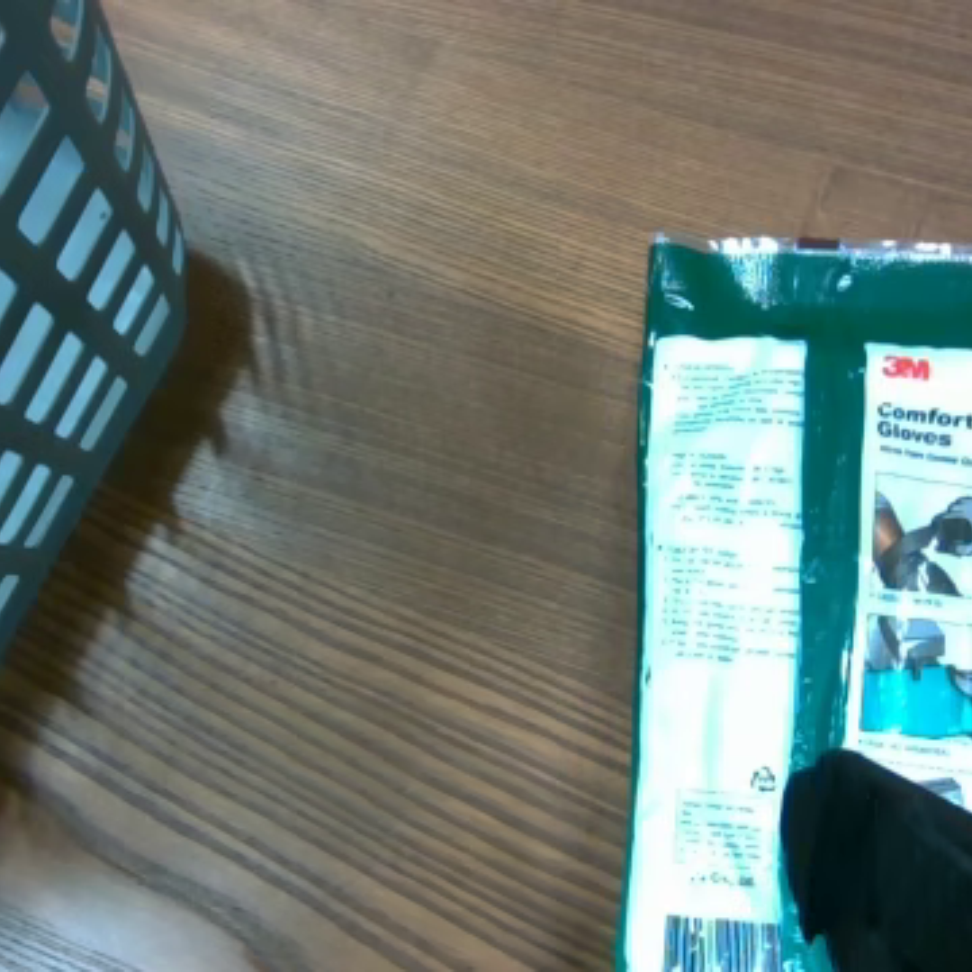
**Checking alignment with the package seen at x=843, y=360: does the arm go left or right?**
Right

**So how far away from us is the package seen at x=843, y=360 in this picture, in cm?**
30.5 cm

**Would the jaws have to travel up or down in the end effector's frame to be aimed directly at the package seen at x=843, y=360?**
Down

